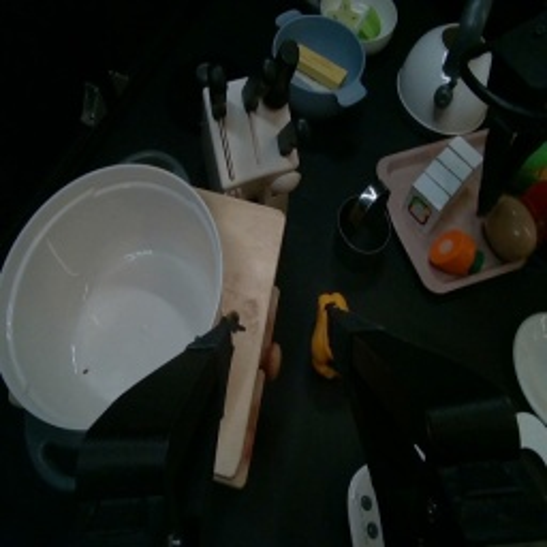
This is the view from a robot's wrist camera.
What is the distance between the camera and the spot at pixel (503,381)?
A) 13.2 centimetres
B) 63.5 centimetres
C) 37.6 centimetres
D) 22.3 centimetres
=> C
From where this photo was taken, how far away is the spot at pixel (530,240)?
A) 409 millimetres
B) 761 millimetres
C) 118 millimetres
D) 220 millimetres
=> A
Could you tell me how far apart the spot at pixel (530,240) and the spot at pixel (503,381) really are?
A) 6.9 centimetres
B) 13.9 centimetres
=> B
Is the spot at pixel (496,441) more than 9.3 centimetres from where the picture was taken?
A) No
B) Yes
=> A
